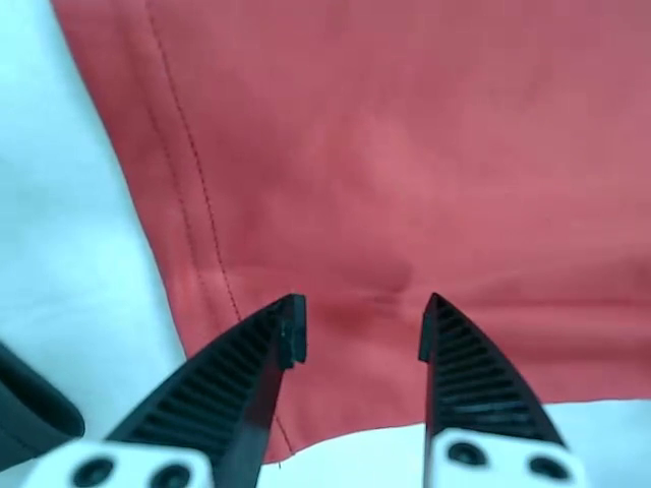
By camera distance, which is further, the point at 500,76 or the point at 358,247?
the point at 358,247

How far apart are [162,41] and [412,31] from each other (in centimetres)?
6.2

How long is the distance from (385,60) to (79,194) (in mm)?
93

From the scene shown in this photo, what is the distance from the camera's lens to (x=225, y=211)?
0.139m

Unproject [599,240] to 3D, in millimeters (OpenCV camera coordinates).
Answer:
(88, -1, 148)

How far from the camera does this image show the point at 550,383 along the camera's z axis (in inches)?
7.12

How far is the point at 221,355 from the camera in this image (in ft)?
0.340

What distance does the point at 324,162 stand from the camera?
13.1cm

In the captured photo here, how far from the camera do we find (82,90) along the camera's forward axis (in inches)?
4.64

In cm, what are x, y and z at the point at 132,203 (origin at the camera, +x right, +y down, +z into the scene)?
(-5.6, -1.2, 13.4)

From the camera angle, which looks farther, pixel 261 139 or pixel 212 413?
pixel 261 139

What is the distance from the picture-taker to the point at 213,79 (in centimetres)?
11.9

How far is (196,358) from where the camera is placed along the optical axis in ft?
0.333

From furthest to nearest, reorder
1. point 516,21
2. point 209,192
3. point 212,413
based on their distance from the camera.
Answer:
point 209,192
point 516,21
point 212,413

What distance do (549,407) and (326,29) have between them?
16.8 cm

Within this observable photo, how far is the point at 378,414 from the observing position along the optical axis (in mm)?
187

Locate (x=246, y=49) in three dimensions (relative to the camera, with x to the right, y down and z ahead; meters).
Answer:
(-0.020, -0.049, 0.115)

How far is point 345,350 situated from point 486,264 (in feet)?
0.191

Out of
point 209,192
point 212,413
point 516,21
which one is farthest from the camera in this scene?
point 209,192

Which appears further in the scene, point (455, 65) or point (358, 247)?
point (358, 247)

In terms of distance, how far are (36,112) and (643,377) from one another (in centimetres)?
22.7

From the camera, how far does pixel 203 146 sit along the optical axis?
128 millimetres

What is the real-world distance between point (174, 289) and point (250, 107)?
65 mm
